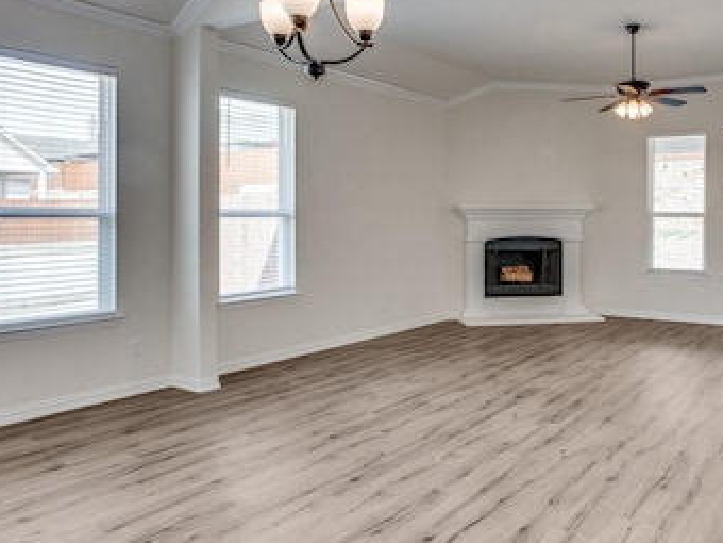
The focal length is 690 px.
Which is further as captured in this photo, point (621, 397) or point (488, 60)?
point (488, 60)

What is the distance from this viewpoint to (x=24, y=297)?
15.6 ft

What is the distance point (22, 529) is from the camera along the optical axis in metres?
3.22

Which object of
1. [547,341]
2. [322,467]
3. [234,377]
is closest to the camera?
[322,467]

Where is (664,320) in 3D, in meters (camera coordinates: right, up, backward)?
(3.63, -0.58, -8.05)

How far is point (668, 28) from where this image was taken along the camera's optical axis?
5646 millimetres

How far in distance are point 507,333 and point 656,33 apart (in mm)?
3473

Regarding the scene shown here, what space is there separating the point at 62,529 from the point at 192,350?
2.31 metres

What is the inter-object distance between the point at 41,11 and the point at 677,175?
22.4 feet

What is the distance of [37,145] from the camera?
4716 mm

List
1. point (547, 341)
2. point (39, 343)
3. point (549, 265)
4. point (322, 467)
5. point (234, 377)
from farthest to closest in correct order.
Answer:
1. point (549, 265)
2. point (547, 341)
3. point (234, 377)
4. point (39, 343)
5. point (322, 467)

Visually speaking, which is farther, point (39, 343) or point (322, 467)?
point (39, 343)

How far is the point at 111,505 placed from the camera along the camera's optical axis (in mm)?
3423

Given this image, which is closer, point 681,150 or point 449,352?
point 449,352

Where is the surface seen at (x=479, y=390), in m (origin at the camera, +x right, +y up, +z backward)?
(0.90, -0.88, -5.26)

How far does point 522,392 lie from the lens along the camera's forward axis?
5.17 metres

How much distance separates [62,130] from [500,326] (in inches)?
199

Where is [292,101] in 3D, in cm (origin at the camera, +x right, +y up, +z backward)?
(-62, 157, -635)

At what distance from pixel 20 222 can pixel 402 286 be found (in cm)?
414

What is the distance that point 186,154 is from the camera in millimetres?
5366

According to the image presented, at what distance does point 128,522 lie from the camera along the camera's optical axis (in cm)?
324

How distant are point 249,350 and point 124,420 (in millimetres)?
1539

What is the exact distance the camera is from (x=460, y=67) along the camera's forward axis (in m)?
7.48
